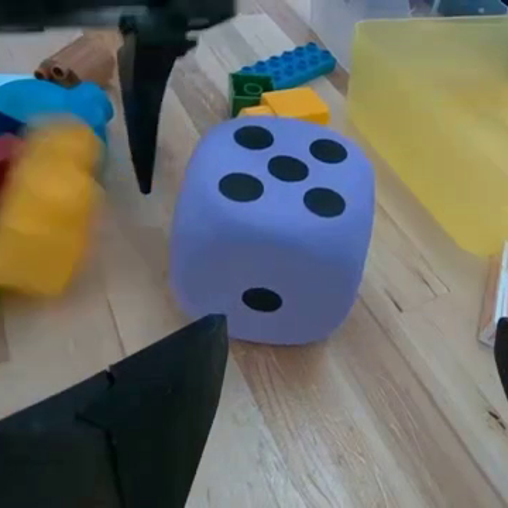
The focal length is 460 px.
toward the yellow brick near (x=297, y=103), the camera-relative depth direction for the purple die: farther
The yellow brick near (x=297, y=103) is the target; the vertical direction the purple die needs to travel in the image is up.
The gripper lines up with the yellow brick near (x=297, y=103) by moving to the left.
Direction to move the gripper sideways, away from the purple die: right.
